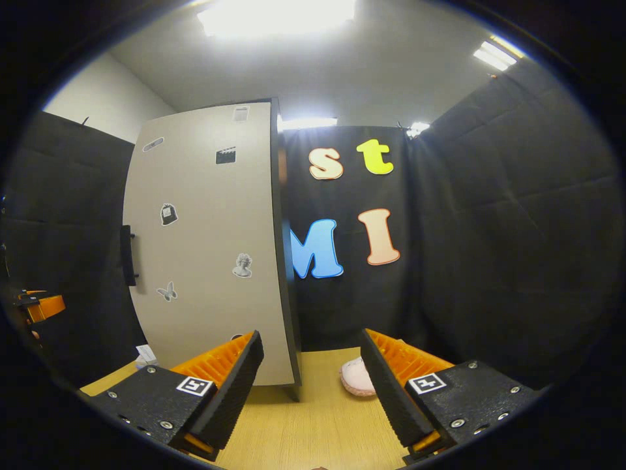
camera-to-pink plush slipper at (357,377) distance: 41 centimetres.
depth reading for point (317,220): 100 centimetres.
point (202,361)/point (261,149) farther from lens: Point (261,149).
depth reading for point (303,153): 112 centimetres.
